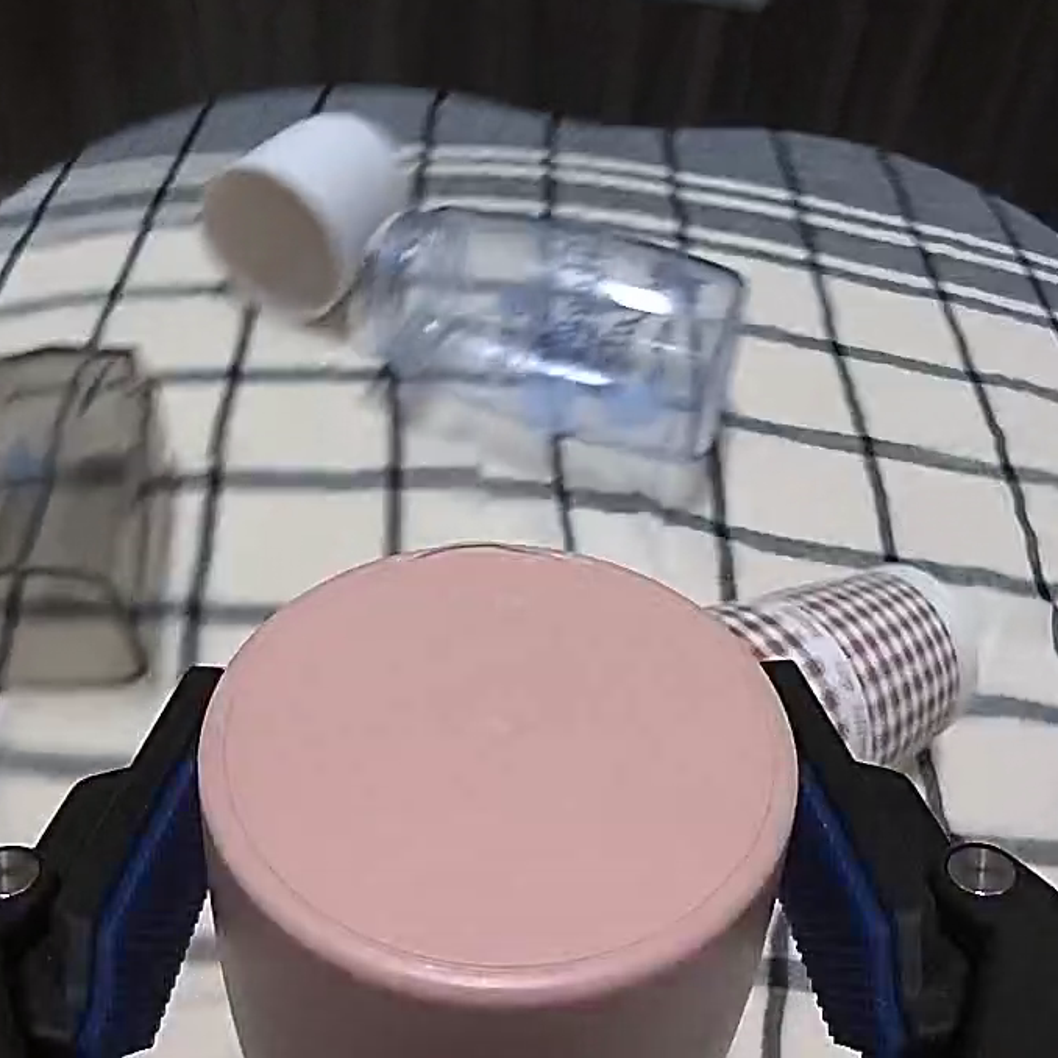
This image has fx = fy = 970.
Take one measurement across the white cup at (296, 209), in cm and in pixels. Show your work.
Real size: about 8.5 cm
Edge pixels: (239, 294), (359, 117)
Size in the image = sqrt((359 - 239)^2 + (294 - 117)^2) = 214 px
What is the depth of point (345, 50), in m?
0.957
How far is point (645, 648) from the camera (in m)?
0.098
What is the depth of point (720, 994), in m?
0.082
